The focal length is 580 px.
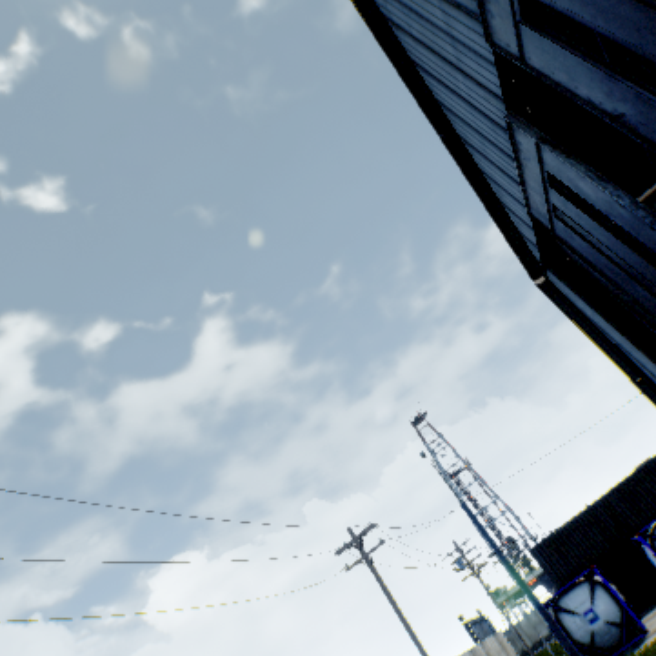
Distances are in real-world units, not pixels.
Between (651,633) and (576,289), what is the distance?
14.8m

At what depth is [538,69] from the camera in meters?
10.8

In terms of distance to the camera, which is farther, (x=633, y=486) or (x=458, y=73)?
(x=633, y=486)

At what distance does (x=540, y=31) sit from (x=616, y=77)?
5.42 feet

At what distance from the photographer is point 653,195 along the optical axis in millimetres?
21871

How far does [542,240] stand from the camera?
1938 centimetres

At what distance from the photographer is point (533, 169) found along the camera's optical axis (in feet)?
48.4

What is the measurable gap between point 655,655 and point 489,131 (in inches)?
622

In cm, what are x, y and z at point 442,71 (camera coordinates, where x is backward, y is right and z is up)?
(-1548, 304, 689)

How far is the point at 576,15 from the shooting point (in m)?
8.70

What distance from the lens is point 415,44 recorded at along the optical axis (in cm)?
1568

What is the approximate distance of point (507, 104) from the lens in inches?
527

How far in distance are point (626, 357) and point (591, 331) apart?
1518 mm

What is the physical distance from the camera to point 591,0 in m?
8.20

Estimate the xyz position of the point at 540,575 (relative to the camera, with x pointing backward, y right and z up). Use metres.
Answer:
(-80.24, 28.55, -33.12)

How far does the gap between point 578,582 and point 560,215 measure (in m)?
17.4

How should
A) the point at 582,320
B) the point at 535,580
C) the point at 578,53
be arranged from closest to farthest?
1. the point at 578,53
2. the point at 582,320
3. the point at 535,580

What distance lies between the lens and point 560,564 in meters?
39.1

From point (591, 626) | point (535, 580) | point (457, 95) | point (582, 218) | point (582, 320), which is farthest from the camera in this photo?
point (535, 580)

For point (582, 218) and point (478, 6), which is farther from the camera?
point (582, 218)

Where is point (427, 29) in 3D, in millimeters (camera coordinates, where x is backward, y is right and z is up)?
(-14232, 2448, 7381)

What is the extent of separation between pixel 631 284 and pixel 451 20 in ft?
25.6

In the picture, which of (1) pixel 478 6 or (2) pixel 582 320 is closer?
(1) pixel 478 6
